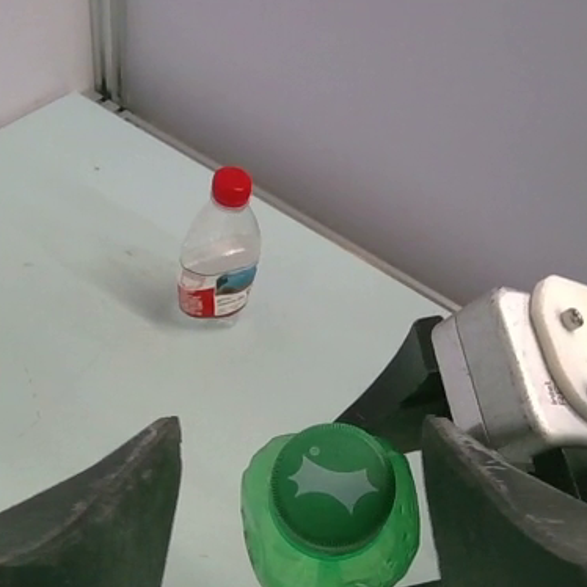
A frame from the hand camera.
If you cut the photo vertically between the green bottle seen at column 328, row 499 and the red cap seen at column 231, row 182, would the red cap seen at column 231, row 182 be on the right-hand piece? Format: JSON
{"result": "no"}
Is the sign of range_to(the green bottle seen at column 328, row 499) minus range_to(the red cap seen at column 231, row 182) positive or negative? Format: JSON
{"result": "negative"}
To help a person at the camera spot the green bottle seen at column 328, row 499, should I tell them it's left or right of the red cap seen at column 231, row 182? Format: JSON
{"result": "right"}
